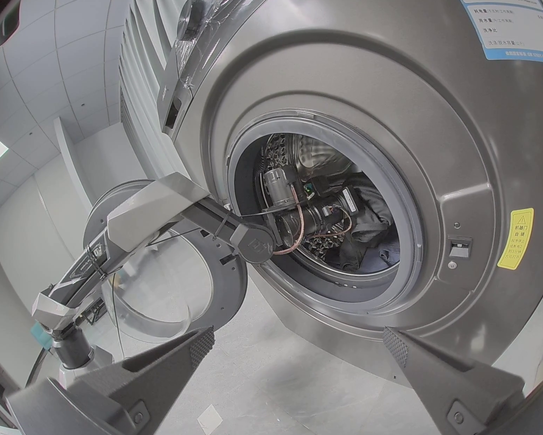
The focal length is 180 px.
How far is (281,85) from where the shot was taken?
0.16 metres

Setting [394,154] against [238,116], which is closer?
[394,154]

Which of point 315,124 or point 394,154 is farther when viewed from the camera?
point 315,124

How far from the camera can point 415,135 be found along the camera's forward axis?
0.10m

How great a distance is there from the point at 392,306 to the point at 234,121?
32.7 centimetres

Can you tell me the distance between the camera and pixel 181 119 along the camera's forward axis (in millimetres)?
314

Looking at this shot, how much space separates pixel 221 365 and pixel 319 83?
86.5 cm

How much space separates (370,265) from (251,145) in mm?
290

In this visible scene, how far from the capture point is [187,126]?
309mm

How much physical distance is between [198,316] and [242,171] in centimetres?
36.3

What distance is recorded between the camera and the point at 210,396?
465mm

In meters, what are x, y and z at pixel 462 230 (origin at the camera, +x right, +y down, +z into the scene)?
(0.151, 0.006, 0.098)

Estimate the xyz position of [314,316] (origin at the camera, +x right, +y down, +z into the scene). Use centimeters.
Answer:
(9.5, 22.3, 36.7)

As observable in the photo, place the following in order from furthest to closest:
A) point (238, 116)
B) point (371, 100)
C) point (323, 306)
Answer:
1. point (323, 306)
2. point (238, 116)
3. point (371, 100)

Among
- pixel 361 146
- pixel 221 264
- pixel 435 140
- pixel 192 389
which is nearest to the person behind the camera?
pixel 435 140

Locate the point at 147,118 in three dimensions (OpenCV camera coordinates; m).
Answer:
(-1.278, -1.029, 1.580)

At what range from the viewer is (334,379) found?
37.9 centimetres

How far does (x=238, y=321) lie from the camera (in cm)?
78.0

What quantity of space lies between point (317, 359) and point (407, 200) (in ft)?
1.90

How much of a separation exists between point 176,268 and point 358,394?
55.7 cm

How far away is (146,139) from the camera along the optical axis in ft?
6.50

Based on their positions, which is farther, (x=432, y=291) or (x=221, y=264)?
(x=221, y=264)

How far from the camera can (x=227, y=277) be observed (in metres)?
0.41
